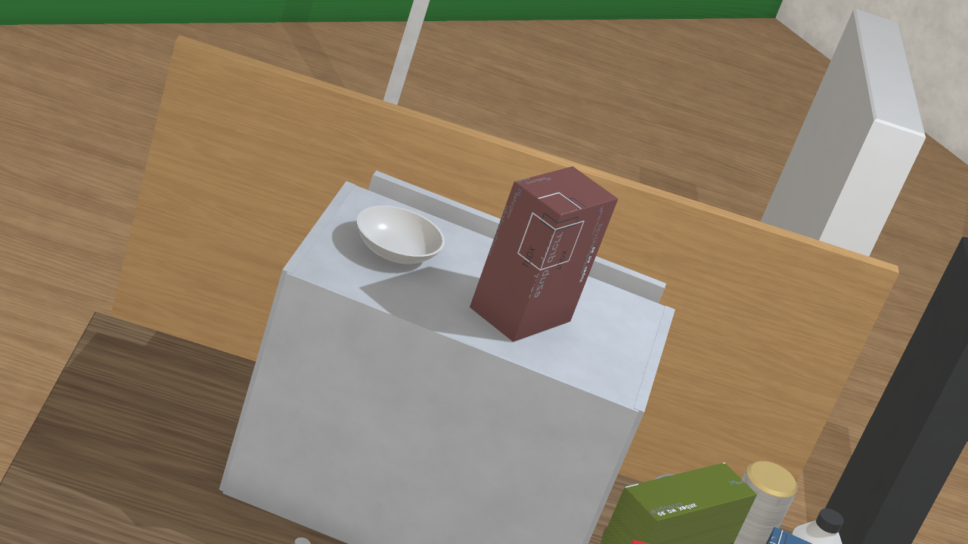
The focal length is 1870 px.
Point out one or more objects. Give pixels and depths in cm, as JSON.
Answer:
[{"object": "box", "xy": [542, 252], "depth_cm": 194.8}]

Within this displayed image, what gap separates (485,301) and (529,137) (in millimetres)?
2706

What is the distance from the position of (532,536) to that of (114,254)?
185.0cm

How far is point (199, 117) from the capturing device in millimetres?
2439

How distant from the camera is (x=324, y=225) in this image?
208.9 cm

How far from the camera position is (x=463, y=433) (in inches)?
79.68

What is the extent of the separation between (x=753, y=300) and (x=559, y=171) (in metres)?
0.58

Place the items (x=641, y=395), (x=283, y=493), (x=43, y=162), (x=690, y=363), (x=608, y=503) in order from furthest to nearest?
(x=43, y=162) → (x=690, y=363) → (x=608, y=503) → (x=283, y=493) → (x=641, y=395)

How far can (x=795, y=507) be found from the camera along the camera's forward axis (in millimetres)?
3673

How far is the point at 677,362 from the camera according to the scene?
100.35 inches

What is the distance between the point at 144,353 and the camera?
231.5cm

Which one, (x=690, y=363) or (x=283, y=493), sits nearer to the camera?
(x=283, y=493)

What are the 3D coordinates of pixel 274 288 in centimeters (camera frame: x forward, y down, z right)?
(255.7, 2.2, -28.6)

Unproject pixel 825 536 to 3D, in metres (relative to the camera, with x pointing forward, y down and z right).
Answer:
(2.210, 0.313, 0.404)

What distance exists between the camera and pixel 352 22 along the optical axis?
4.96 m

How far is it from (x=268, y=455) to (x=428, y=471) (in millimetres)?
185

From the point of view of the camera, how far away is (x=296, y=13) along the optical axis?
4.84m

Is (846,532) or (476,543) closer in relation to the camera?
(476,543)
